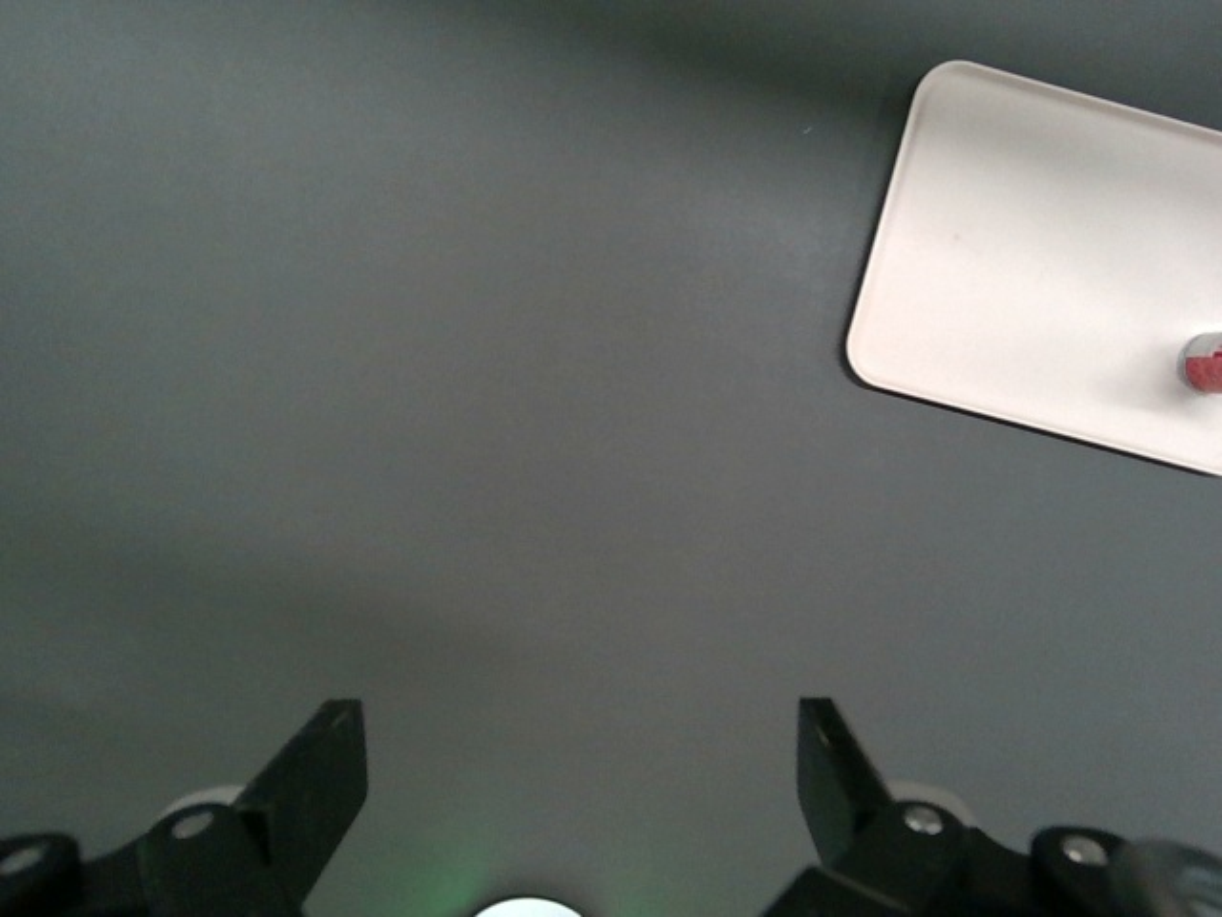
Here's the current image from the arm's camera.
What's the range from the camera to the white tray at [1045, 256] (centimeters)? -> 59.8 centimetres
